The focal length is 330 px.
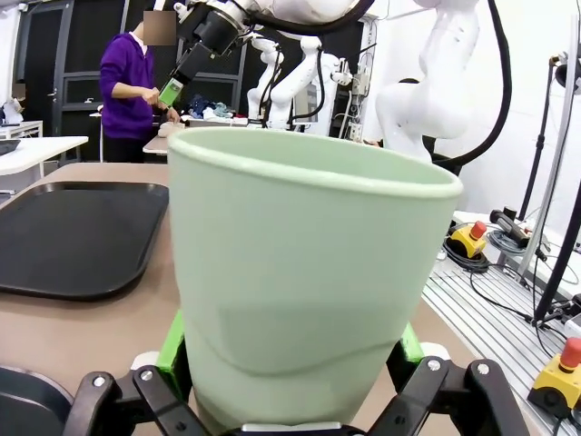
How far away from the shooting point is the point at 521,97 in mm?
2193

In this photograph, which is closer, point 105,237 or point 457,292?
point 105,237

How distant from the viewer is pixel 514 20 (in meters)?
2.11

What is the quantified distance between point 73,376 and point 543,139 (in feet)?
5.17

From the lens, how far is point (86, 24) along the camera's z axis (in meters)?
3.38

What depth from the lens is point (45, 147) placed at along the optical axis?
0.87 metres

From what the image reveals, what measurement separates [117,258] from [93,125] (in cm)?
485.9

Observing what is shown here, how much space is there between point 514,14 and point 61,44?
5562 mm

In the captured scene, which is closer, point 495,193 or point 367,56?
point 495,193

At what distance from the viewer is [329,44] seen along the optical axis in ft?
14.31

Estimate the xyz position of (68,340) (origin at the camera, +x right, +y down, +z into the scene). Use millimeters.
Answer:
(-166, 87, 197)

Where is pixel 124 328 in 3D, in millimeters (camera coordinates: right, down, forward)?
(-128, 81, 225)

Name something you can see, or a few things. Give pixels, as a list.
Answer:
- mint tumbler [300,273]

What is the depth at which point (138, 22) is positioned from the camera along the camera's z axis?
139.86 inches

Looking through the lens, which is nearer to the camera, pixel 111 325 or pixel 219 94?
pixel 111 325

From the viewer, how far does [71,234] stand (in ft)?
1.13

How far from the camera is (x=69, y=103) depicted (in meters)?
3.82

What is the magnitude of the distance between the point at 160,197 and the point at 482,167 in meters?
3.04
